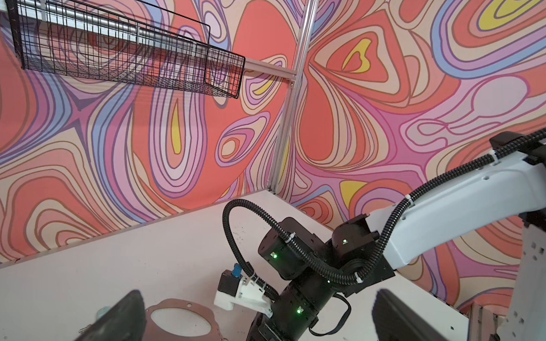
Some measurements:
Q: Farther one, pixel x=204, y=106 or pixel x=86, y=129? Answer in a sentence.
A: Of the two, pixel x=204, y=106 and pixel x=86, y=129, the farther is pixel x=204, y=106.
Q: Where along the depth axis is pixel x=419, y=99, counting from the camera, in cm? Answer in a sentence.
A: Measured from the camera, pixel x=419, y=99 is 68.2 centimeters away.
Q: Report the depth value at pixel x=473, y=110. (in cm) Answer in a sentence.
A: Pixel x=473, y=110 lies at roughly 61.0 centimeters from the camera.
